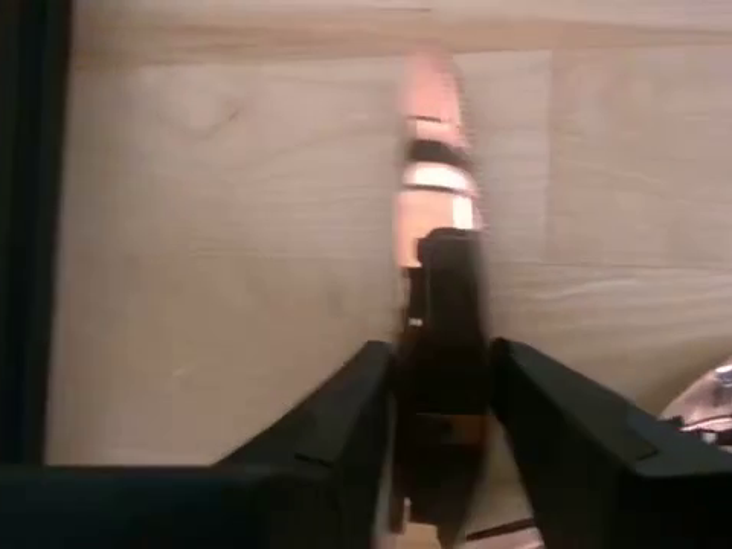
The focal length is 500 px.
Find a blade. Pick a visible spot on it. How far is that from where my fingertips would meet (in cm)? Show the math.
Where the fingertips would meet: pixel (441, 365), depth ≈ 11.0 cm
Blade: pixel (441, 371), depth ≈ 9.0 cm
Ahead = object depth - fingertip depth = 9.0 - 11.0 = -2.0 cm
Right of the fingertips ≈ -0.2 cm
Down from the fingertips ≈ -0.2 cm
Straight-line distance = √(ahead² + right² + down²) = √((-2.0)² + (-0.2)² + (-0.2)²) = 2.0 cm
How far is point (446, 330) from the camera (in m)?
0.09
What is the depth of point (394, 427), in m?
0.09
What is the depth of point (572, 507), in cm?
7.1
